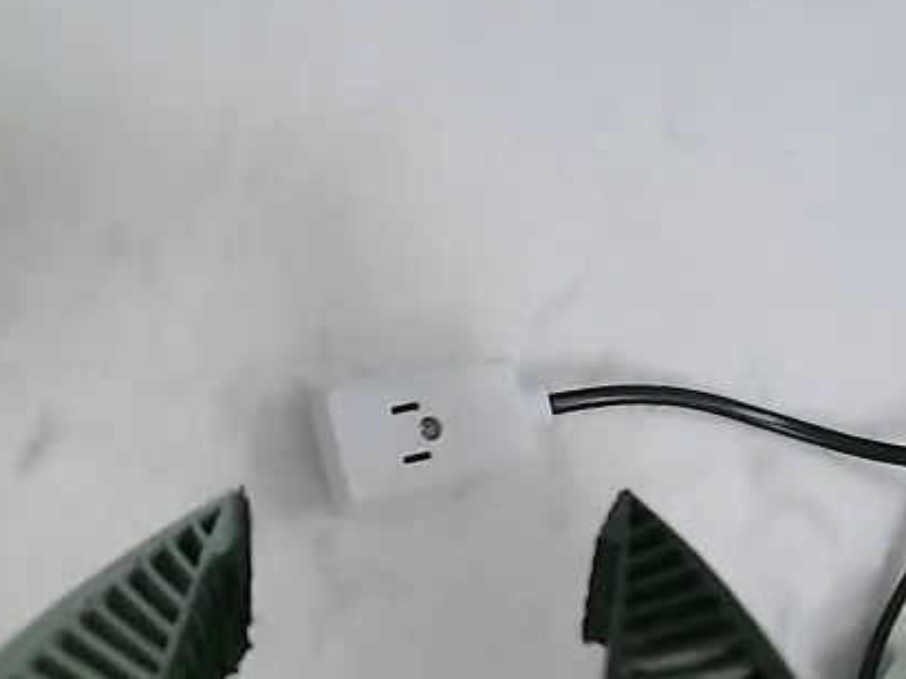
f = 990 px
**Question:** Am I right that the white two-prong plug @ (433,430) is wider than 6 centimetres? (yes/no)
**Answer:** no

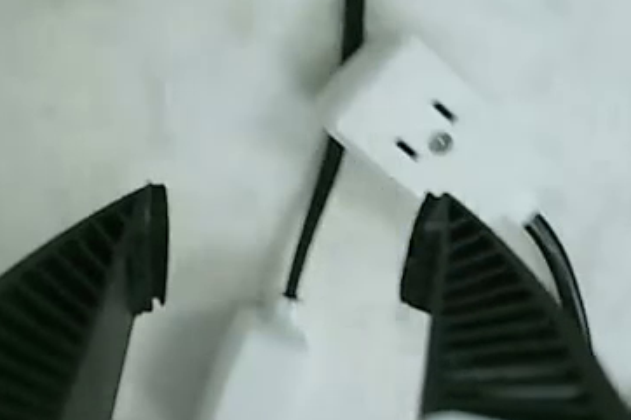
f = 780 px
**Question:** Am I right that the white rectangular plastic outlet block @ (400,108) is wider than 6 centimetres? (yes/no)
**Answer:** no

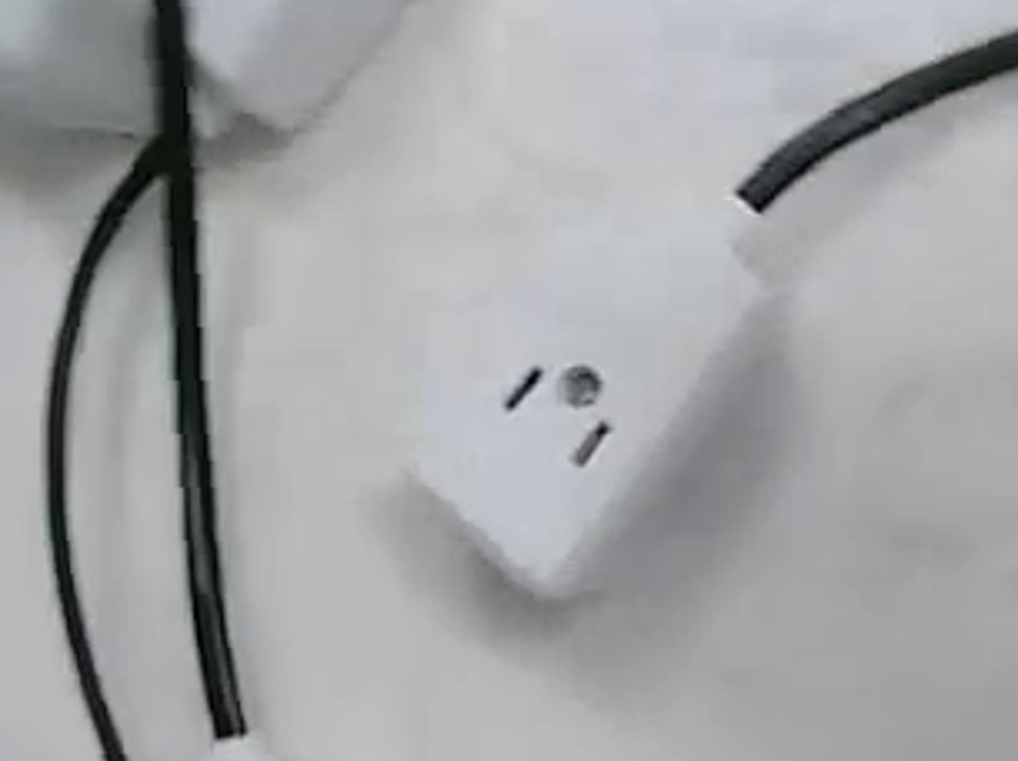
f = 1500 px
**Question:** Am I right that the plug @ (595,375) is wider than 7.1 centimetres? (yes/no)
**Answer:** no

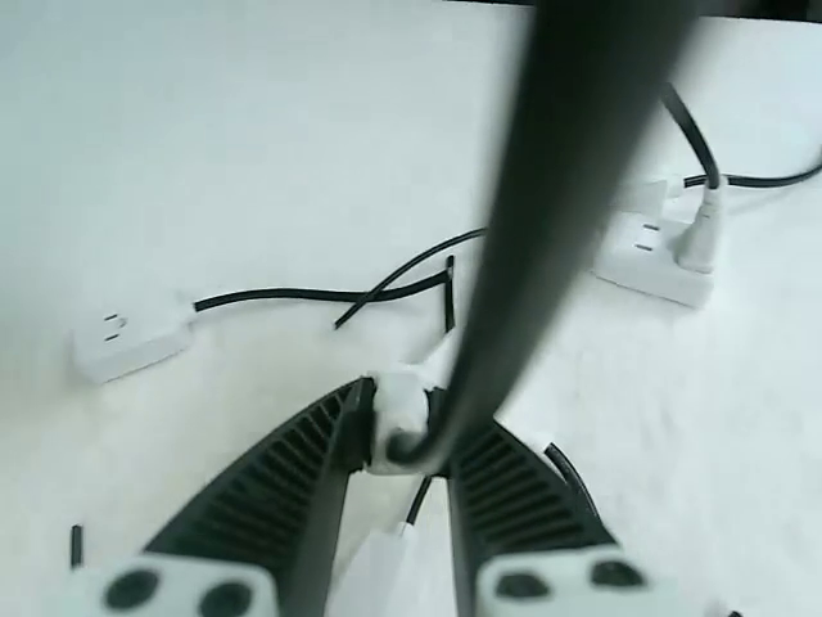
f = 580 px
**Question:** Am I right that the white plug @ (123,339) is wider than 4 centimetres? (yes/no)
**Answer:** no

